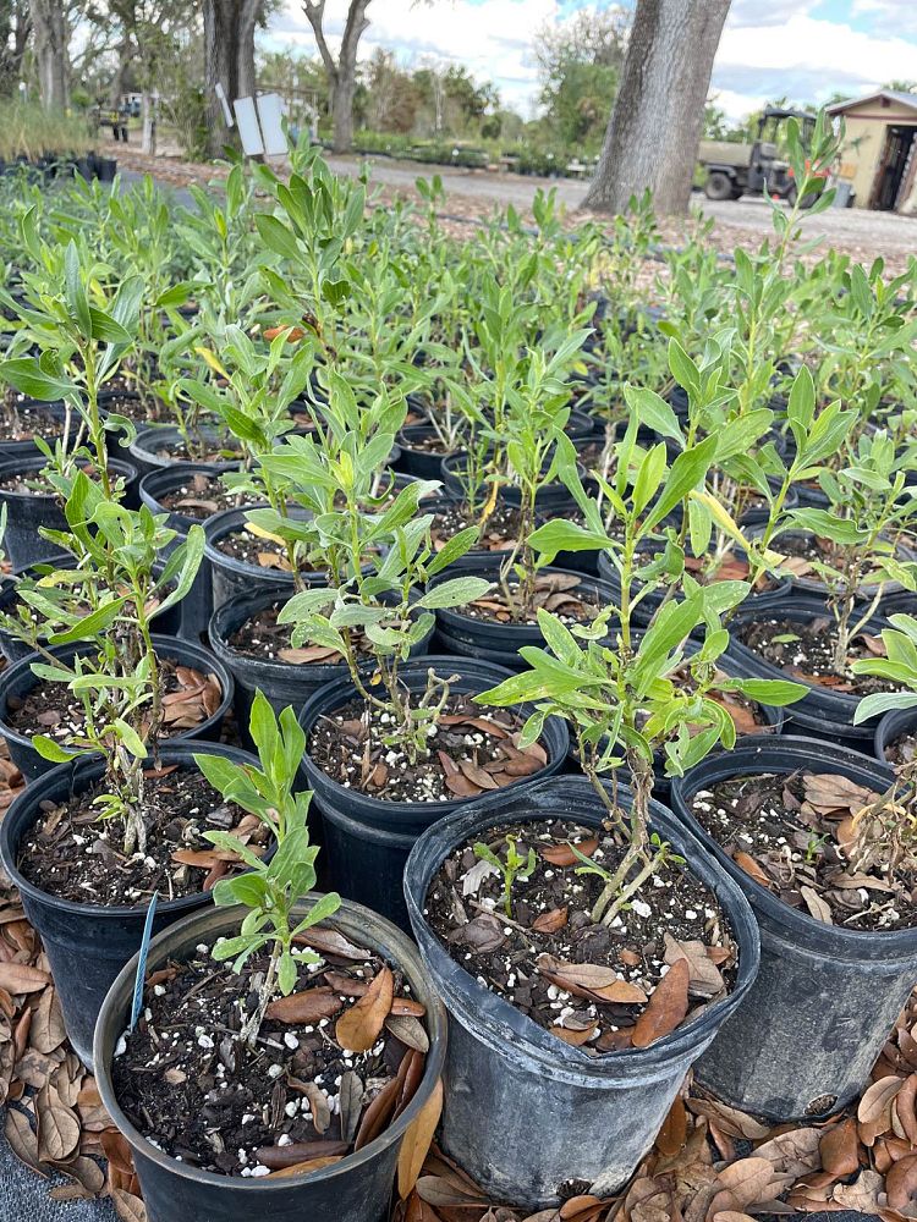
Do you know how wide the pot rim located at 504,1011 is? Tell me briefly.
The pot rim located at 504,1011: about 160 millimeters.
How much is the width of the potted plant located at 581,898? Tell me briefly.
Maybe 170 millimeters.
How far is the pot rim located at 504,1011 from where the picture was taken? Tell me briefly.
503 millimeters, roughly.
